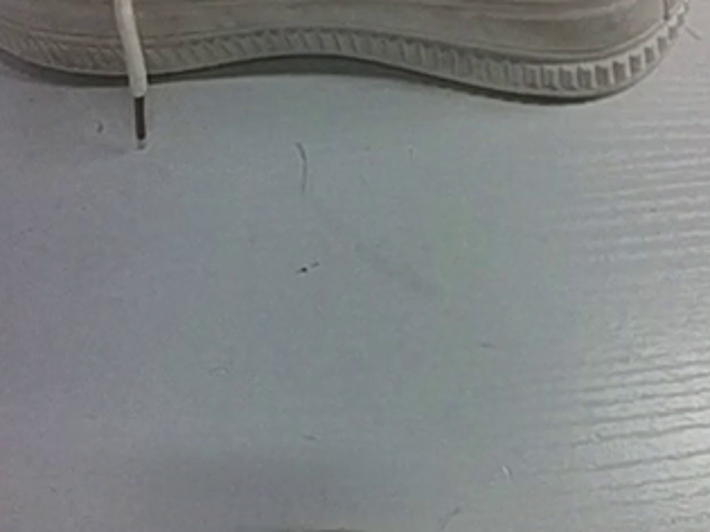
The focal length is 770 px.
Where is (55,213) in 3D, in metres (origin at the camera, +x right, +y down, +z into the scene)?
(-0.100, -0.017, 0.242)

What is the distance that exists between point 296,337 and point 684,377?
106 mm

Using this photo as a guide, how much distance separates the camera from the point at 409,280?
0.690 ft

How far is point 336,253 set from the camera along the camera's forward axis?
217 mm

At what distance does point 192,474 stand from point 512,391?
9.2 centimetres

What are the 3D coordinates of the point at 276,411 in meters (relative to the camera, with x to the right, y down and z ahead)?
(-0.022, 0.040, 0.209)

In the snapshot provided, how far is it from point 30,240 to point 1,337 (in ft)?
0.110

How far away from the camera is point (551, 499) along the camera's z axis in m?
0.187

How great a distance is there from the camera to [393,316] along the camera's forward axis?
20.9 centimetres

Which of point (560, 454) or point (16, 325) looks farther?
point (16, 325)

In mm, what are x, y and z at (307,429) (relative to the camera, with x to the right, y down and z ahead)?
(-13, 44, 206)

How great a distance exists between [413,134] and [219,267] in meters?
0.069

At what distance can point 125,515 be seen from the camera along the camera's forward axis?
0.689 ft

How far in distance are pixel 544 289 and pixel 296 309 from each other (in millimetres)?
69

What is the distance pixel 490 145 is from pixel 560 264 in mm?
40

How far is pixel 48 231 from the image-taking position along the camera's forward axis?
0.241 metres

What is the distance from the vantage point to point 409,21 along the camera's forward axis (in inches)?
7.80

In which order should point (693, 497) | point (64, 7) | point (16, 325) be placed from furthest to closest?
point (16, 325) → point (64, 7) → point (693, 497)

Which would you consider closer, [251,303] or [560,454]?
[560,454]

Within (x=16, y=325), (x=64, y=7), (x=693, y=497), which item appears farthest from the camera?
(x=16, y=325)

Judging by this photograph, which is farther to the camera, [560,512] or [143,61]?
[143,61]

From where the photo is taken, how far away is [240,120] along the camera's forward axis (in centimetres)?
23.5

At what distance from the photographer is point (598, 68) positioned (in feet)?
0.649
